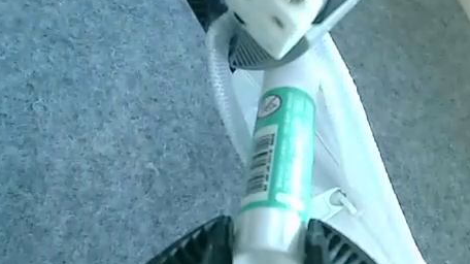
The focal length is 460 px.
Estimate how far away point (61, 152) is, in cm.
28.4
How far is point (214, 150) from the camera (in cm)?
32.4
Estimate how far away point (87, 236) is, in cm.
26.6
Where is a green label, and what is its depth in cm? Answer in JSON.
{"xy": [279, 180], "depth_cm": 13.5}
